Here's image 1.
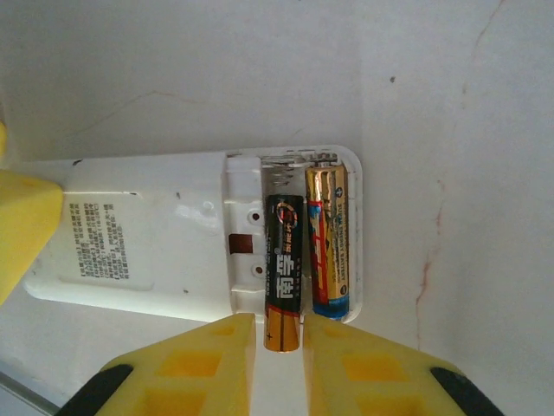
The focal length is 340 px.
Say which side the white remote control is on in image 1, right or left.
Left

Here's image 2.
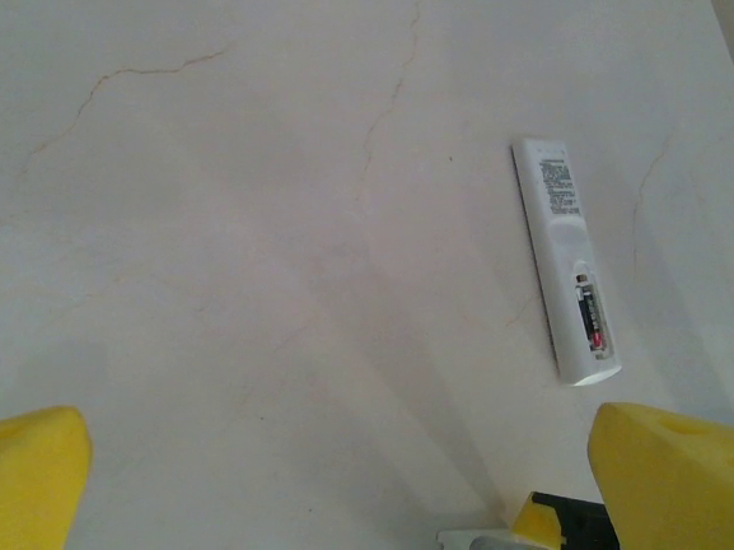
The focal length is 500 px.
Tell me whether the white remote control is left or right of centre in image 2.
Right

